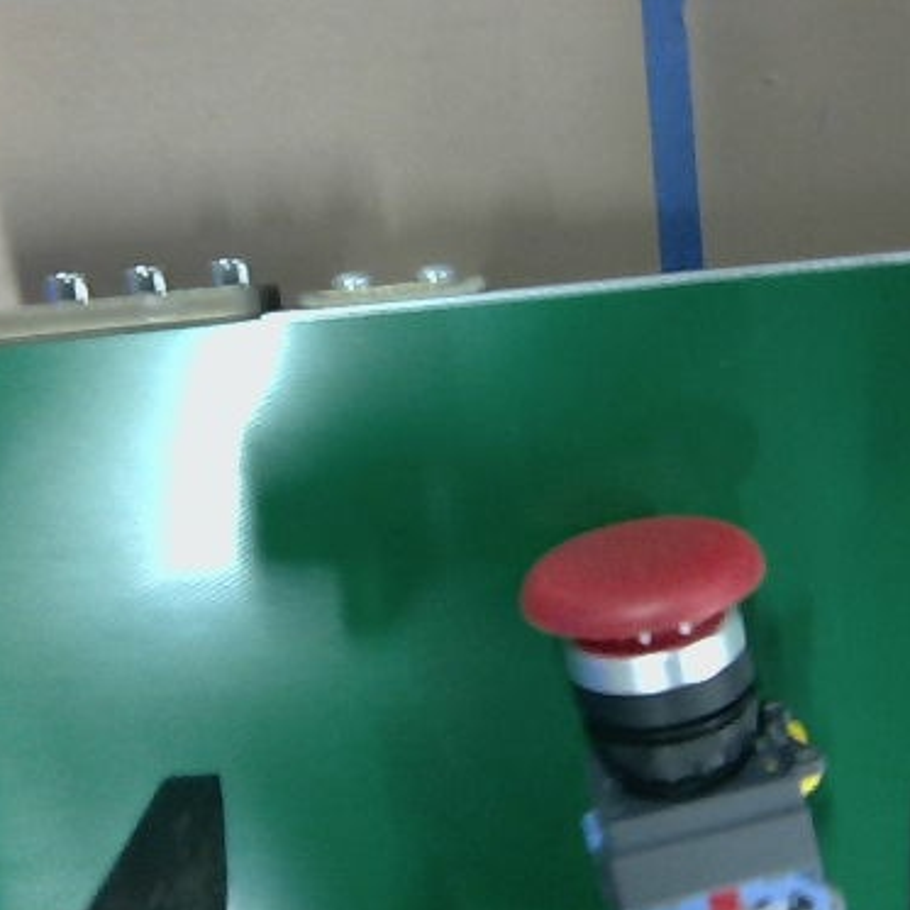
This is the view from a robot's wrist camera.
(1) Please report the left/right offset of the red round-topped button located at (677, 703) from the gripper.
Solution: 18 millimeters right
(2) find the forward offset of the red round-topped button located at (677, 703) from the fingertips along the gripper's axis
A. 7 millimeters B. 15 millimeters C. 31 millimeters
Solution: C
